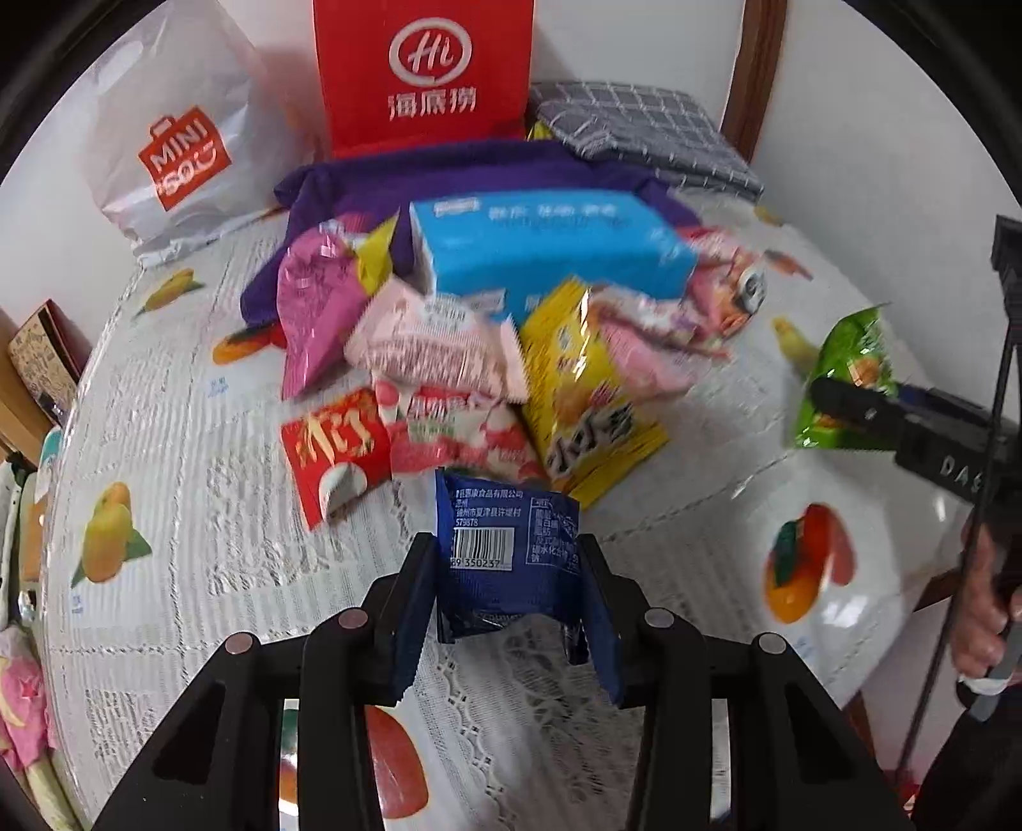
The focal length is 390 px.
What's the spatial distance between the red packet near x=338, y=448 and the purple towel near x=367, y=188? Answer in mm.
Roughly 336 millimetres in a straight line.
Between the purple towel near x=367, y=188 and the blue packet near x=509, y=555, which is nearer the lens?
Closer: the blue packet
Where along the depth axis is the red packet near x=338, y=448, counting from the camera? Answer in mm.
Estimated at 147 millimetres.
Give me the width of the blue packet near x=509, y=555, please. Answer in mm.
Around 38 millimetres across.
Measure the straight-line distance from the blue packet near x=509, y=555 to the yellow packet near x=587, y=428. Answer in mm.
The distance is about 67 millimetres.
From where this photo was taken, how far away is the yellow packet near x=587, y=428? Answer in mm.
About 151 millimetres.
